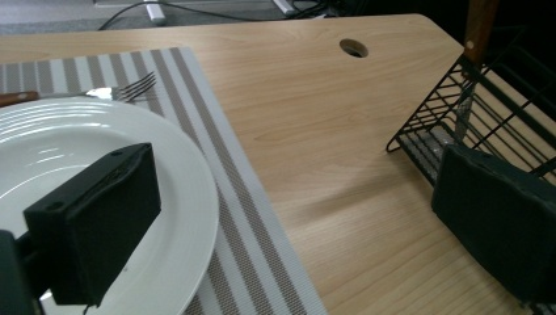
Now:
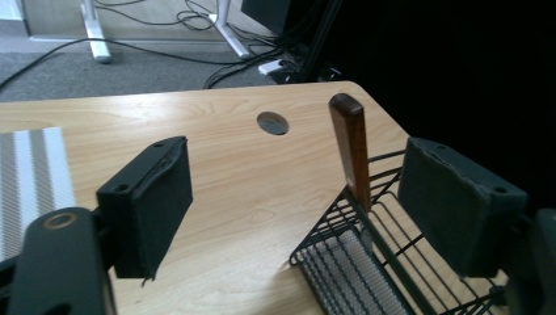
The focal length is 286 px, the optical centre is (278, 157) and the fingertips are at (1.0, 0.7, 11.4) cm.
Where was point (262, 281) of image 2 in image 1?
[368, 161]
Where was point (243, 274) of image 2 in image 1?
[352, 155]
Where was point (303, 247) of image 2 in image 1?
[401, 134]
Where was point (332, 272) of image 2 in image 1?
[426, 155]
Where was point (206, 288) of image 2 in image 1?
[324, 161]
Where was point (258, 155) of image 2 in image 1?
[346, 72]
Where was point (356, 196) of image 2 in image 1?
[472, 58]
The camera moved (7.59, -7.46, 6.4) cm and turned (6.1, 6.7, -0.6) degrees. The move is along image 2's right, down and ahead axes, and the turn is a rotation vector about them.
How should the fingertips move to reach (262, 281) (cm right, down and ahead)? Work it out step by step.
In image 1: (368, 161)
Lens distortion: small
Corrected for the turn = (368, 161) rotated by (-6.1, -6.7, 0.6) degrees = (333, 192)
Disparity in y = 192 − 281 = -89 px
Pixels from centre = 192 − 157 = 35 px
Depth = (focal length × move down − pixels from centre × move ahead) ÷ disparity = (286 × (-7.46) − 35 × 6.4) ÷ (-89) = (-2133.56 − 224) ÷ (-89) = -2357.56 ÷ (-89) = 26.5 cm
Right of the camera = (x − centre x) × depth ÷ focal length = (262 − 278) × 26.5 ÷ 286 = -1.5 cm
Down from the camera = (y − centre y) × depth ÷ focal length = (281 − 157) × 26.5 ÷ 286 = 11.5 cm
Offset = (right, down, depth) − fingertips = (-1.5, 11.5, 26.5) − (1.0, 0.7, 11.4) = (-2.5, 10.8, 15.1) cm
Between the fingers? no
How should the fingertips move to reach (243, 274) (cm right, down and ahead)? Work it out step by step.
In image 1: (352, 155)
Lens distortion: small
Corrected for the turn = (352, 155) rotated by (-6.1, -6.7, 0.6) degrees = (317, 186)
Disparity in y = 186 − 274 = -88 px
Pixels from centre = 186 − 157 = 29 px
Depth = (focal length × move down − pixels from centre × move ahead) ÷ disparity = (286 × (-7.46) − 29 × 6.4) ÷ (-88) = (-2133.56 − 185.6) ÷ (-88) = -2319.16 ÷ (-88) = 26.4 cm
Right of the camera = (x − centre x) × depth ÷ focal length = (243 − 278) × 26.4 ÷ 286 = -3.2 cm
Down from the camera = (y − centre y) × depth ÷ focal length = (274 − 157) × 26.4 ÷ 286 = 10.8 cm
Offset = (right, down, depth) − fingertips = (-3.2, 10.8, 26.4) − (1.0, 0.7, 11.4) = (-4.2, 10.1, 15.0) cm
Between the fingers? no
